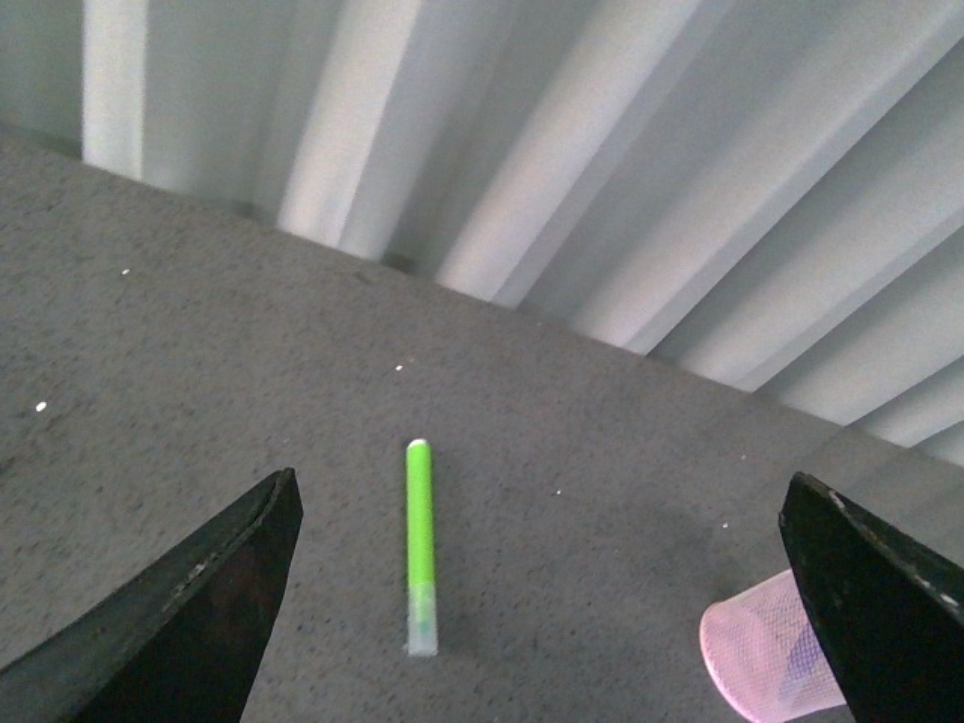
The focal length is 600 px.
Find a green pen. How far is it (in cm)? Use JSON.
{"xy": [424, 631], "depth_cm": 31.9}
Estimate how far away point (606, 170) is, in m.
0.479
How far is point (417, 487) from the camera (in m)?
0.376
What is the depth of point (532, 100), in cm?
44.6
